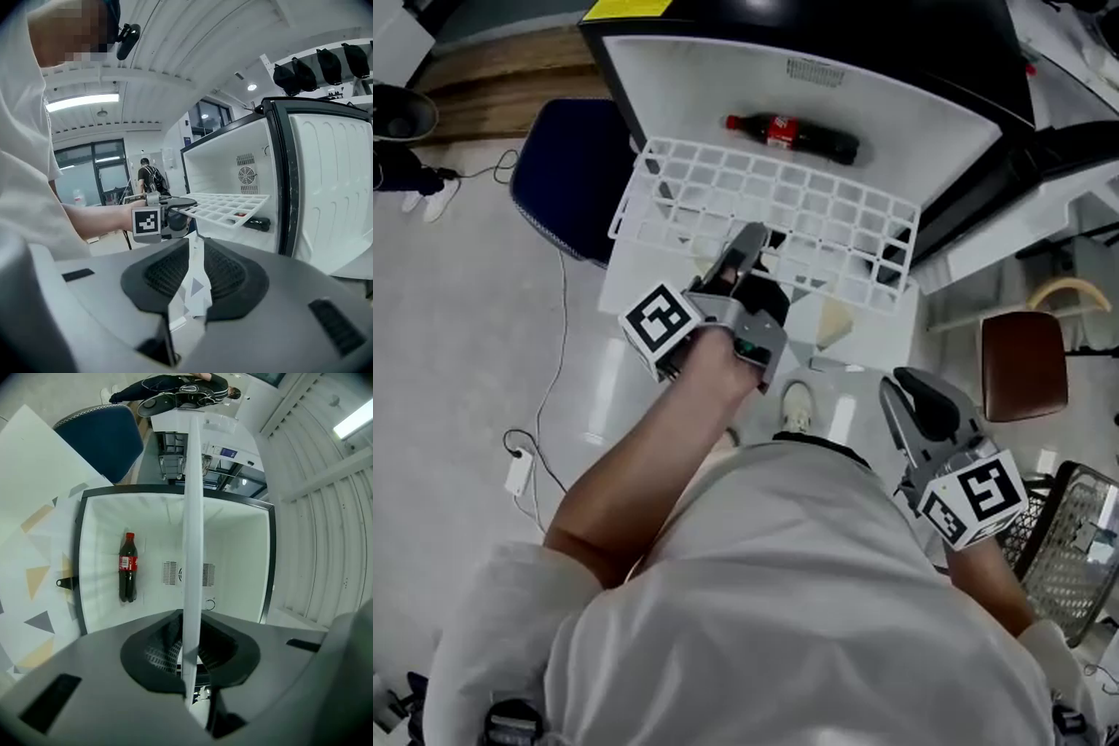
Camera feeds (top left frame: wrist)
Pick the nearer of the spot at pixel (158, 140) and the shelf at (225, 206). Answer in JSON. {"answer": "shelf at (225, 206)"}
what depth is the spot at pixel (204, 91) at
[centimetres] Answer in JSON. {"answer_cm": 166.4}
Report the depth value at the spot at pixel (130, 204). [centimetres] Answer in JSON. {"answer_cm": 23.1}
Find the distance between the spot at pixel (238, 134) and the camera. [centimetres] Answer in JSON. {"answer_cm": 28.3}
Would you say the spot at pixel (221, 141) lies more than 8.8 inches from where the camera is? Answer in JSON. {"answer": true}
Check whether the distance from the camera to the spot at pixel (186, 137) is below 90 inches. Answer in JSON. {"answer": false}
